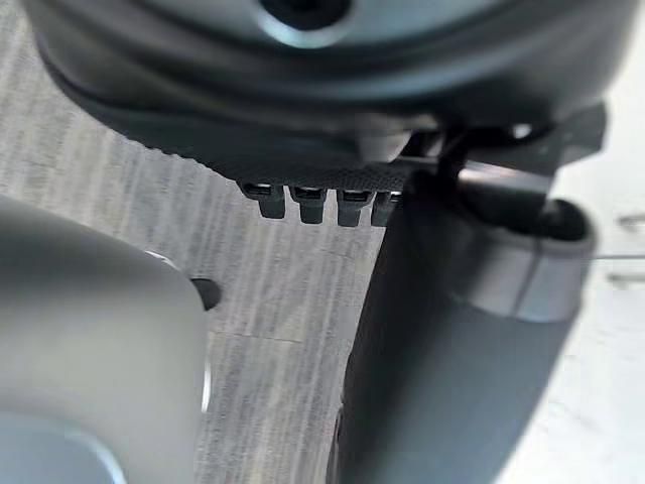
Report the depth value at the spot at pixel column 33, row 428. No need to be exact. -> 119 mm
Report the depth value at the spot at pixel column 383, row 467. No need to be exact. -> 63 mm
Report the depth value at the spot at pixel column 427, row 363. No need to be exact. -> 51 mm
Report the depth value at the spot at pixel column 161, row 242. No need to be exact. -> 583 mm
